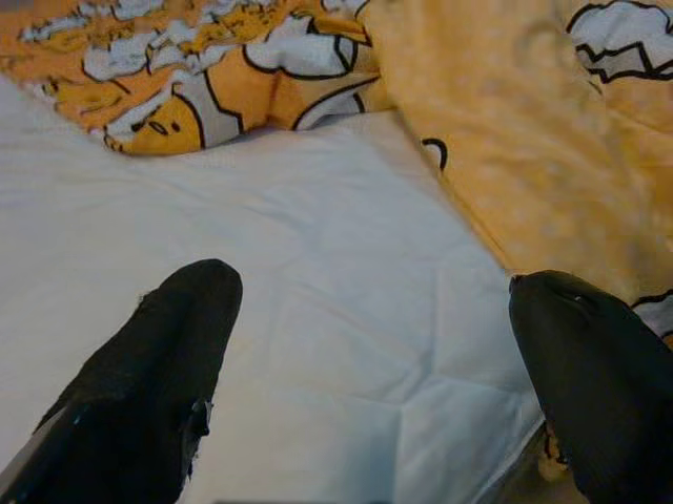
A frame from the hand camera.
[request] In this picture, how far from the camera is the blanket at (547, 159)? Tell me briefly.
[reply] It's about 0.345 metres away.
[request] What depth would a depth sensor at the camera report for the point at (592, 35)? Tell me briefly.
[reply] That's 0.411 metres.
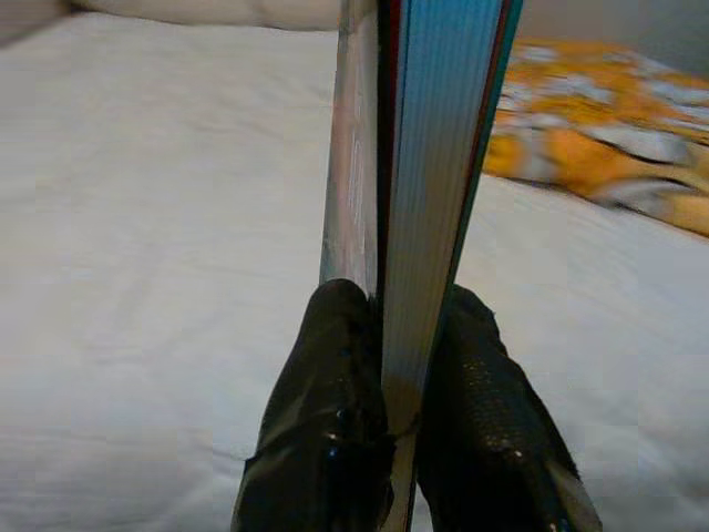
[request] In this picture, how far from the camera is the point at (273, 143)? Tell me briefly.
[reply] It's about 0.608 metres away.
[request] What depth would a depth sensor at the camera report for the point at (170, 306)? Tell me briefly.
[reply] That's 0.361 metres.
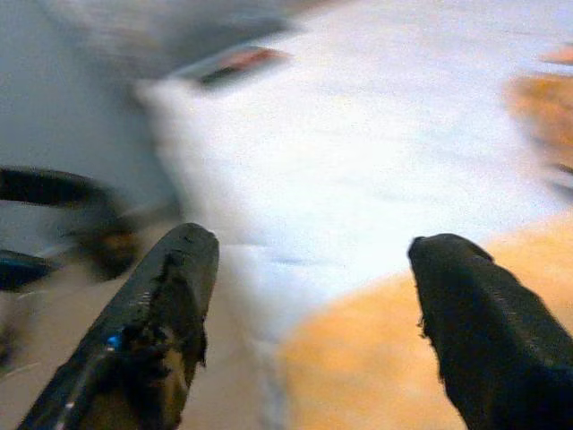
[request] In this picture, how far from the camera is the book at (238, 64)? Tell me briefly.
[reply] It's about 0.842 metres away.
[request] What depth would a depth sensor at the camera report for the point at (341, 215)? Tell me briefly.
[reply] That's 0.392 metres.
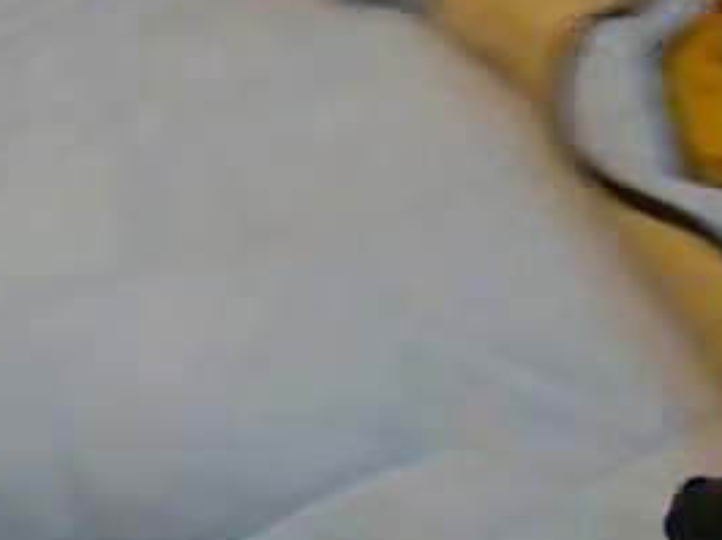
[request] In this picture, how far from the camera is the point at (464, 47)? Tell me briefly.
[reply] It's about 0.431 metres away.
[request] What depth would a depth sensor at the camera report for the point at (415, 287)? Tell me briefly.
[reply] That's 0.345 metres.
